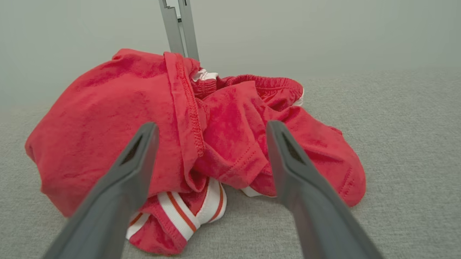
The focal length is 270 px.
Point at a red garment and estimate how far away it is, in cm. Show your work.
Pixel: (210, 113)
Opposite edges: (165, 52), (211, 221)
Size in pixels = sqrt((211 - 165)**2 + (221 - 52)**2) = 175 px
Real size ~ 15.9 cm
Distance = focal length * real size / size in pixels = 270 * 15.9 / 175 = 24.5 cm
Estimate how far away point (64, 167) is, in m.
0.202
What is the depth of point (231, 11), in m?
0.689
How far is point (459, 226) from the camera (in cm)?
19.1
